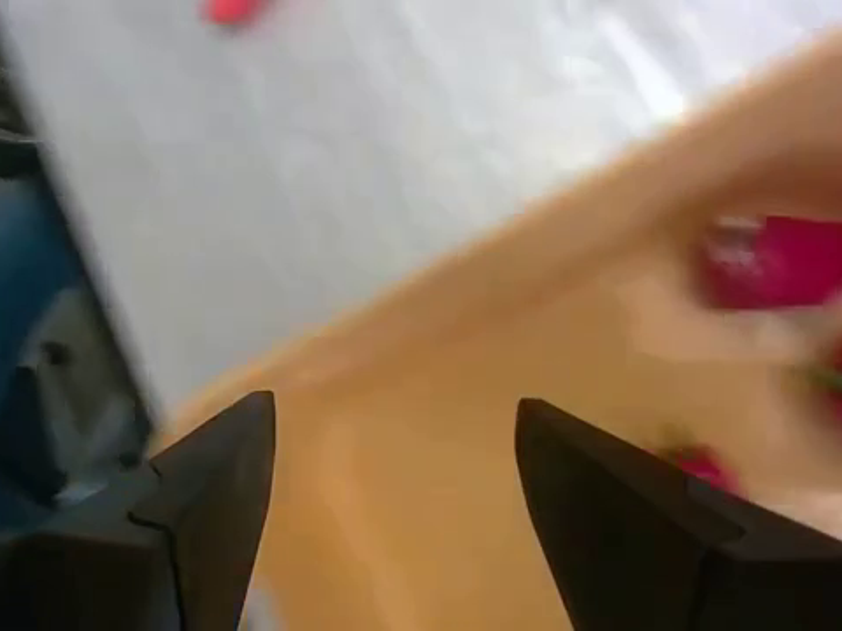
Prompt: Horizontal alignment with the small red pepper near (779,262) requires moving which way, left or right? Answer in a sentence.
Response: With the gripper as reference, the small red pepper near (779,262) sits to the right.

Prompt: How far does the arm still need to advance before the fingertips are even with the small red pepper near (779,262)? Answer in a sentence.
Response: Projected onto the approach axis, the distance from the fingertips to the small red pepper near (779,262) comes to 0.040 m.

